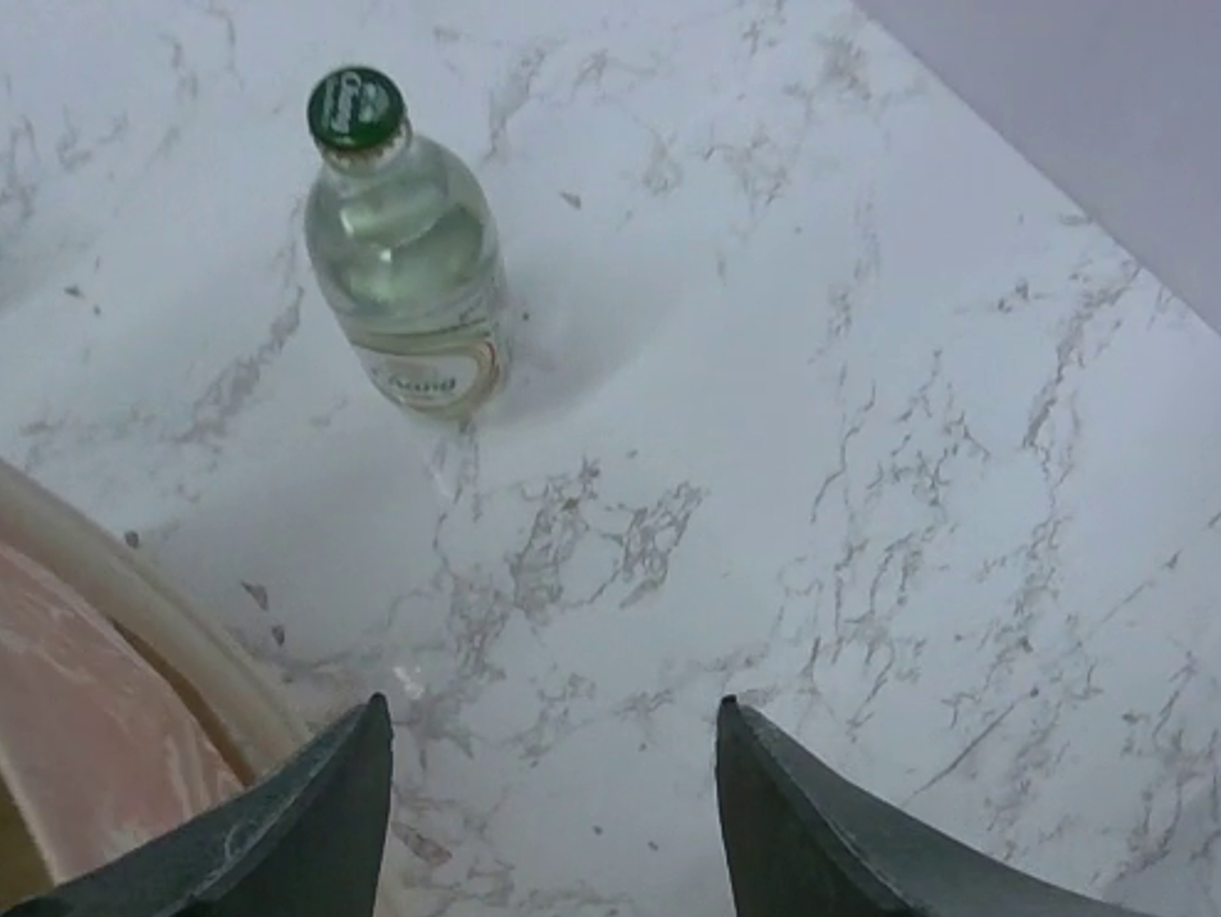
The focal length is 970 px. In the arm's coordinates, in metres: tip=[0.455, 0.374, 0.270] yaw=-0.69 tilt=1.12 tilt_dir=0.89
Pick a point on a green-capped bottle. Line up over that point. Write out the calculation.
Green-capped bottle: at (409, 245)
Spot straight below the gripper: (568, 802)
Error right in the picture: about -0.047 m
Error up in the picture: about 0.165 m
Picture right, in the arm's axes = (cos(yaw), sin(yaw)) = (cos(-0.69), sin(-0.69)) = (0.771, -0.637)
Picture up, in the arm's axes = (-sin(yaw), cos(yaw)) = (0.637, 0.771)
Move = error right * picture right + error up * picture up = -0.047 * (0.771, -0.637) + 0.165 * (0.637, 0.771) = (0.069, 0.157) m
Goal = tip + move = (0.455, 0.374) + (0.069, 0.157) = (0.524, 0.531) m
Length of the move = sqrt(0.069^2 + 0.157^2) = 0.171 m
Lined up before moving (within 0.02 m)? 0.171 >= 0.02, so no
